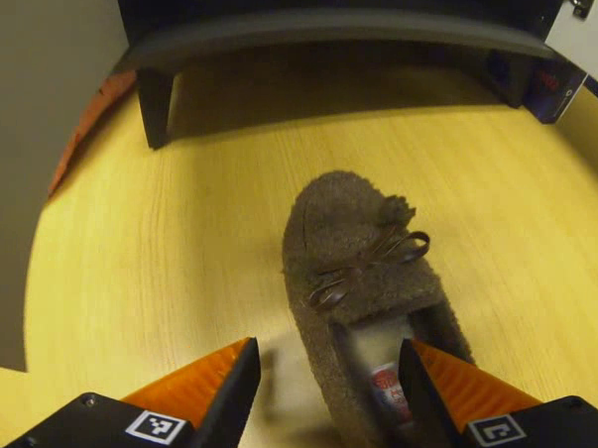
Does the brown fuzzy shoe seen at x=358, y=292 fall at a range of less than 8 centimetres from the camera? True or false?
False.
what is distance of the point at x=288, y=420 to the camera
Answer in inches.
6.6
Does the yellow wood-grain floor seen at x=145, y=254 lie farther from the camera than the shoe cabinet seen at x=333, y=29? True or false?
True.
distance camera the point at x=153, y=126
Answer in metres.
0.281
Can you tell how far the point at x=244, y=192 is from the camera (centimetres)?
26.7
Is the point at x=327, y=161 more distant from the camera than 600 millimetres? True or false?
False.
